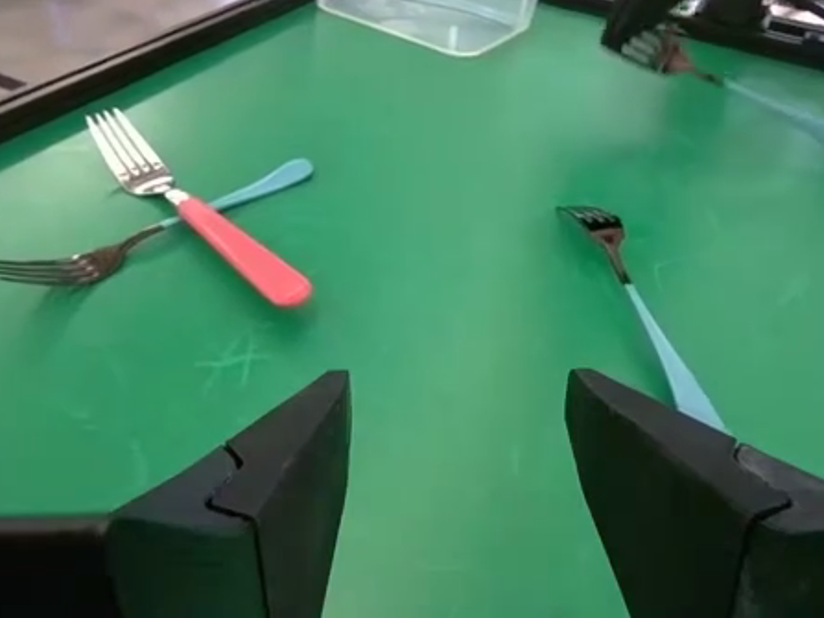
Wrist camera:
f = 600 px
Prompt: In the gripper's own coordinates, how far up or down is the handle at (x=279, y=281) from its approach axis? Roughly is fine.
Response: down 30 mm

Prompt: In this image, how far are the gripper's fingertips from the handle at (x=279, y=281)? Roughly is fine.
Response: 172 mm

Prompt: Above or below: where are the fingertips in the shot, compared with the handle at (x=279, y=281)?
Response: below

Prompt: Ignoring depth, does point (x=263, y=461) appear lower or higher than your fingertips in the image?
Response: lower

